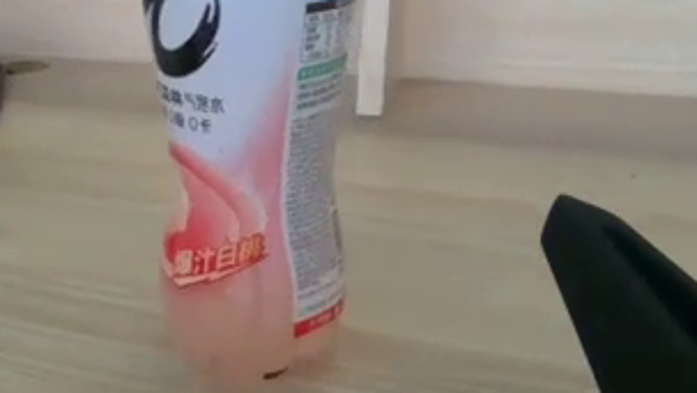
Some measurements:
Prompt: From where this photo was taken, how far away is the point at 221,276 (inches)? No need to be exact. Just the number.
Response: 10

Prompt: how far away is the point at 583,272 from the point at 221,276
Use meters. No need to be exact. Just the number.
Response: 0.15

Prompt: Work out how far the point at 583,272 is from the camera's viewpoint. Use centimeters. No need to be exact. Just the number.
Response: 12

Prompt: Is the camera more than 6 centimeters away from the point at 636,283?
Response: Yes.

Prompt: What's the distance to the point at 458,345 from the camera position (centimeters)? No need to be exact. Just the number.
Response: 30

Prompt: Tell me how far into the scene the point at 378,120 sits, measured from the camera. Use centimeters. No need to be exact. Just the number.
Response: 52

